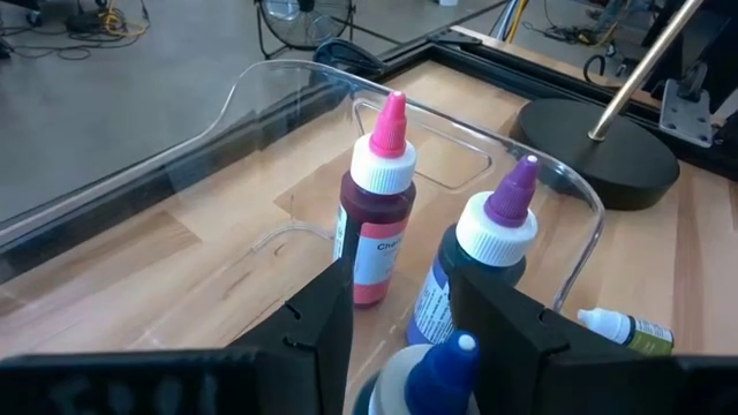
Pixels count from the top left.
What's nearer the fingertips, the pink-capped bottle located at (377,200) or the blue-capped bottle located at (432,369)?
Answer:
the blue-capped bottle
